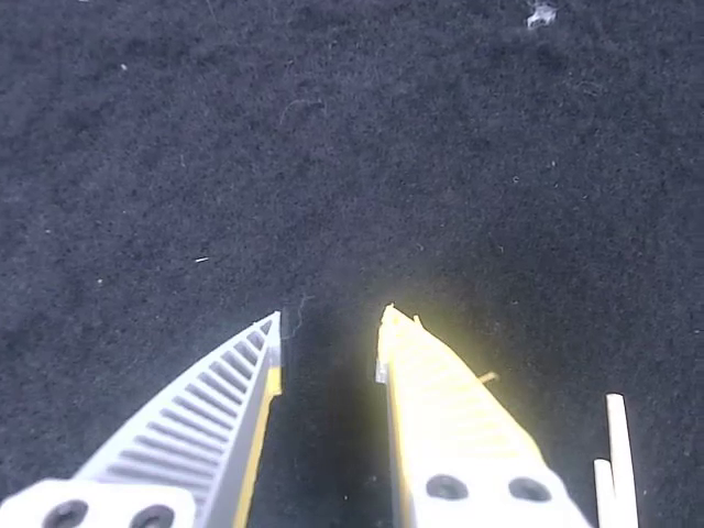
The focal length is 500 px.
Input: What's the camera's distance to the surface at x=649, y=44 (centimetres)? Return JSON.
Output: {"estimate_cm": 15.9}
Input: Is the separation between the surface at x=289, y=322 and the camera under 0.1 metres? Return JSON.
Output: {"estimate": false}
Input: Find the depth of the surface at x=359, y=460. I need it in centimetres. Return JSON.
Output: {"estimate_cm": 14.3}
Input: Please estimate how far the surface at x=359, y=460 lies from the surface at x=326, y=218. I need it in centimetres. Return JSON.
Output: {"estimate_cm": 6.9}
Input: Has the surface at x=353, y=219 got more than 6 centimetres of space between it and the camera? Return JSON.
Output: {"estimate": true}
